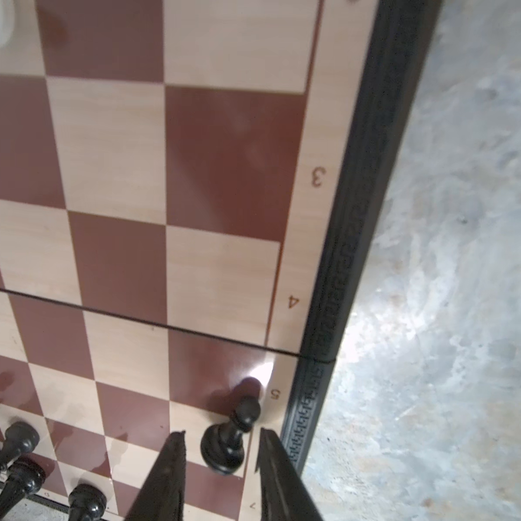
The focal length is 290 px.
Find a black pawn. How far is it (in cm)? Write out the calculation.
Pixel: (221, 446)
Edge pixels: (215, 471), (240, 399)
Apparent size = √((240 − 215)² + (471 − 399)²) = 76 px
True size ≈ 2.6 cm
Distance from the camera = focal length × true size / apparent size = 290 × 2.6 / 76 = 9.9 cm
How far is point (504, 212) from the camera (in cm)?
7.4
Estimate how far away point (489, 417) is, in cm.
9.9
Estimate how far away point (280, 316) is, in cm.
8.4
